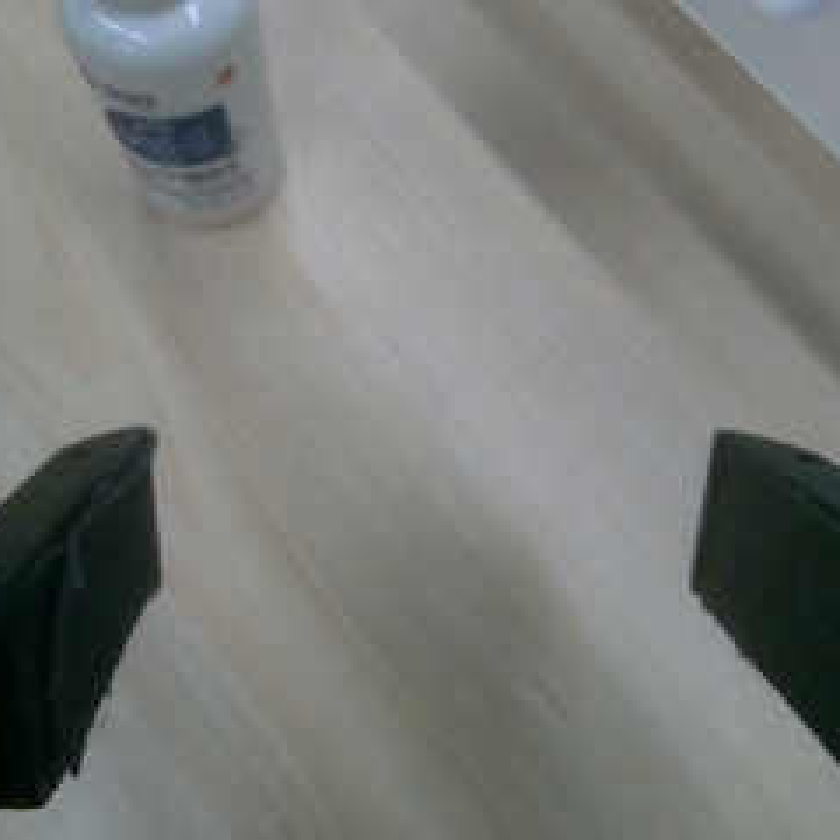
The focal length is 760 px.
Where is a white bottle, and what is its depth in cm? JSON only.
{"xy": [169, 54], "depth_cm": 11.2}
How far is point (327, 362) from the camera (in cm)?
15.1
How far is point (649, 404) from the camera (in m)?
0.148
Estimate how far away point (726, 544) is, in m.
0.093
